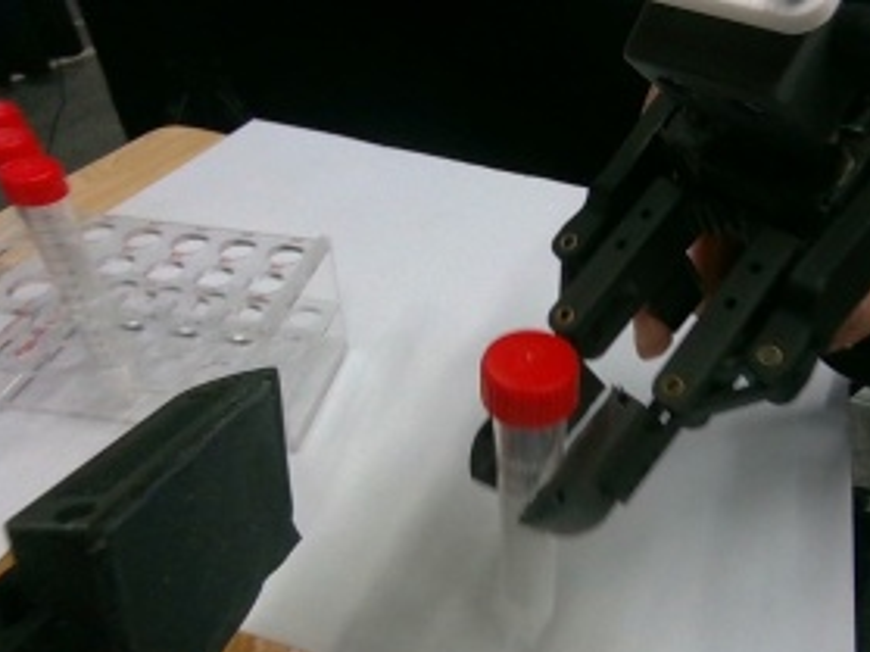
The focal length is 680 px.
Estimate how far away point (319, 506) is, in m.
0.30
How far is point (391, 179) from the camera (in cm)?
52.5
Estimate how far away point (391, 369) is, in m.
0.37
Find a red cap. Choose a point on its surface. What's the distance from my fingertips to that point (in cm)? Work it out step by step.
Where the fingertips would meet: at (595, 414), depth ~ 11.2 cm
Red cap: at (531, 360), depth ~ 14.4 cm
Ahead = object depth - fingertip depth = 14.4 - 11.2 = 3.2 cm
Right of the fingertips ~ -1.0 cm
Down from the fingertips ~ -1.0 cm
Distance = sqrt(ahead**2 + right**2 + down**2) = sqrt(3.2**2 + (-1.0)**2 + (-1.0)**2) = 3.5 cm
